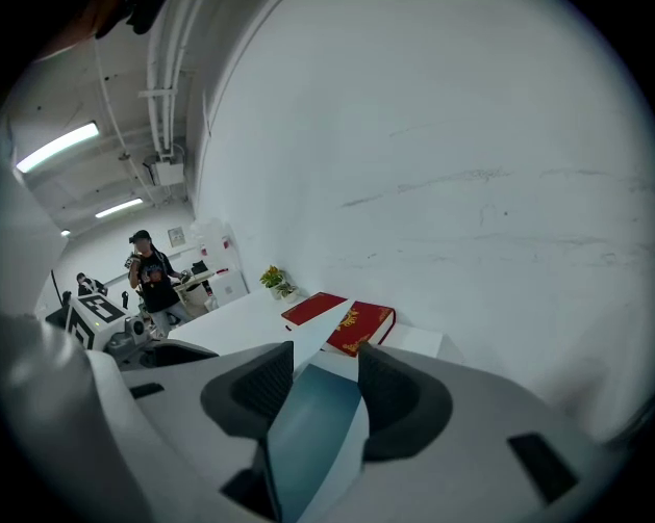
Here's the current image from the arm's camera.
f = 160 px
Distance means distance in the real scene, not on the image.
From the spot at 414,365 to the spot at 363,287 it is 356 mm.
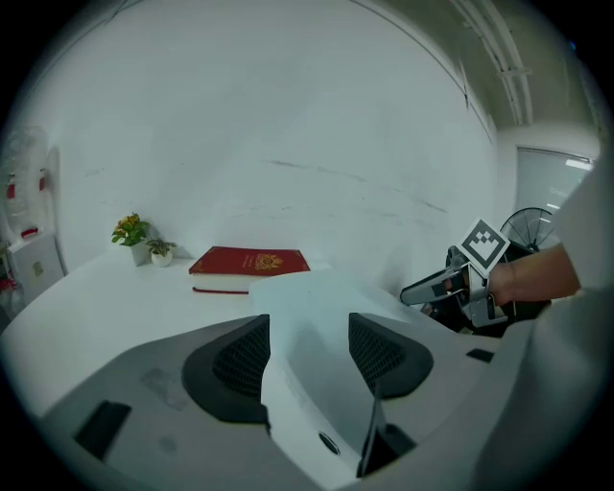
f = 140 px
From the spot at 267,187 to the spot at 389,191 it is 465 mm.
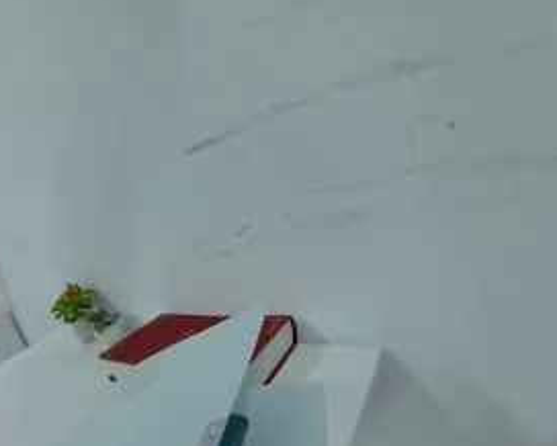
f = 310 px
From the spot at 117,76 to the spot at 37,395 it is 621 mm.
